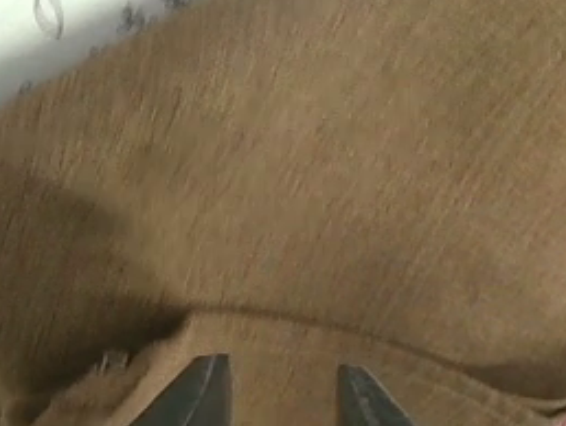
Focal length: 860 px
Please tell me the depth of pixel <266, 86> as seen from the camera.
Approximately 6.7 inches
Tell me the distance from the viewpoint to pixel <97, 266>.
Approximately 6.6 inches
please estimate depth for pixel <38, 75>
Approximately 6.2 inches
Can you tell how far pixel <376, 106> is from the camera?
Approximately 8.1 inches
checking depth order, pixel <481, 271> or pixel <159, 99> nearer the camera?
Pixel <159, 99>
is pixel <84, 321> closer than 10 inches to the camera
True or false?
True
Say how far pixel <97, 266> is from pixel <159, 99>.
Approximately 1.4 inches
